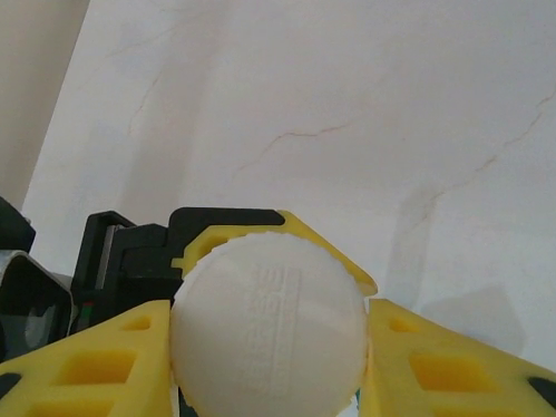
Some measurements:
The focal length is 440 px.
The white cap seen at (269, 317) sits 1.1cm from the gripper's fingertips.
